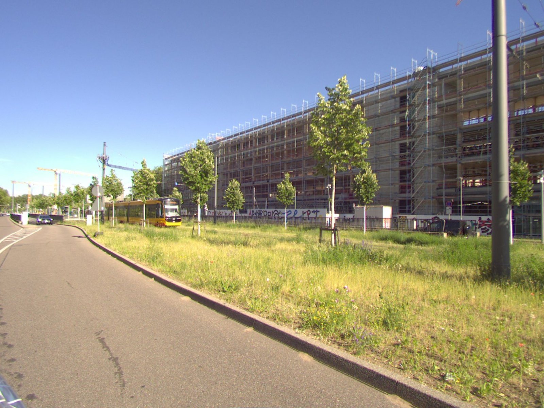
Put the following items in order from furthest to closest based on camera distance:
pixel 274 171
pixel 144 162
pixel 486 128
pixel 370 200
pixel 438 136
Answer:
1. pixel 274 171
2. pixel 438 136
3. pixel 486 128
4. pixel 370 200
5. pixel 144 162

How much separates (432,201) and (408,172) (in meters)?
8.47

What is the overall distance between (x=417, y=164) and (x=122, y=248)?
133 feet

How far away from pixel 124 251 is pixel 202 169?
8.28 meters

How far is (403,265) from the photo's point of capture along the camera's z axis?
1046 cm

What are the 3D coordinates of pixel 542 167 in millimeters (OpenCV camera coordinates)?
(31080, -4043, 40521)

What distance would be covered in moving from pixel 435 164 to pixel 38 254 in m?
42.7

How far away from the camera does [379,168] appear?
5132 cm

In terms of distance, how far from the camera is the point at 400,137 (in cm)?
4919

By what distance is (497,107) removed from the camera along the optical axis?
26.5ft

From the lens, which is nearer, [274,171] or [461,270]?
[461,270]

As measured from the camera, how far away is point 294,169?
6419cm

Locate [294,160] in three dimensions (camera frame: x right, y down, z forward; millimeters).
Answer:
(4218, -7892, 63974)

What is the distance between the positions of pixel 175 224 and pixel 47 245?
71.2 ft

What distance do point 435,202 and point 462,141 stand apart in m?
7.77

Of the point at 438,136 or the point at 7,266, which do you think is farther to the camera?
the point at 438,136

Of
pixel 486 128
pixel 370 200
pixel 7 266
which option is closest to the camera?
pixel 7 266

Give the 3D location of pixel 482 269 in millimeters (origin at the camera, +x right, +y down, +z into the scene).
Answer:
(5324, 1617, 8883)

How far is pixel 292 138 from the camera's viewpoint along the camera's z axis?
210 ft

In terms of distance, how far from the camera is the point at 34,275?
8202 millimetres

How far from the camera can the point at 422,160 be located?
46226mm

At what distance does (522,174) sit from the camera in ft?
67.1
